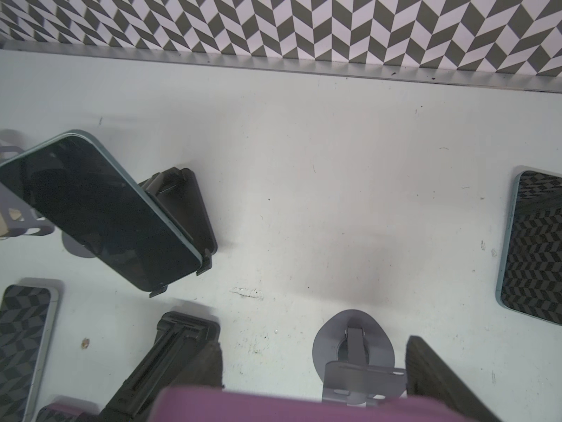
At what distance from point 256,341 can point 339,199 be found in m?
0.182

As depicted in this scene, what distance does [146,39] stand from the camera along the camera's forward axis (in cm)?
38.4

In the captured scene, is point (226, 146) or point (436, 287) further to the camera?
point (226, 146)

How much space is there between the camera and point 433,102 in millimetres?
294

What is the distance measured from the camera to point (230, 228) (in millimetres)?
301

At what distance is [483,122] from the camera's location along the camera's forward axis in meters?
0.276

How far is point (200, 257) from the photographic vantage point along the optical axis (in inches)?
9.98

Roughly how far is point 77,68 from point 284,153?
1.191 feet

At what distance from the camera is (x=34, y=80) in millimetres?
418

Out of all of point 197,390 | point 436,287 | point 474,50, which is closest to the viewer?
point 197,390

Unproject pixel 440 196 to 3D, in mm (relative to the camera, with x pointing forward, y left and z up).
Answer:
(263, -190, 16)

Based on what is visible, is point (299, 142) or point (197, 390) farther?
point (299, 142)

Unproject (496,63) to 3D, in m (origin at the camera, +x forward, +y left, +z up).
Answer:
(0.280, -0.272, 0.175)

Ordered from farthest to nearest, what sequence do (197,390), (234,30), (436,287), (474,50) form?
(234,30) > (474,50) > (436,287) > (197,390)

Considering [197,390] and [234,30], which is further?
[234,30]

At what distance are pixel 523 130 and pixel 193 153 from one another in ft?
1.376

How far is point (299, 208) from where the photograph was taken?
291 millimetres

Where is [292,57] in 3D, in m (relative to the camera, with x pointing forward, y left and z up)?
(0.350, -0.020, 0.208)

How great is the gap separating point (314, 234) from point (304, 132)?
13.0cm

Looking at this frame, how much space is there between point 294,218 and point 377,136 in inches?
5.74

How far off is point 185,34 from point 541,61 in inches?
18.14

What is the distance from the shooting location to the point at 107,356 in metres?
0.290

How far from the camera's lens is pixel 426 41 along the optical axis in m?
0.279
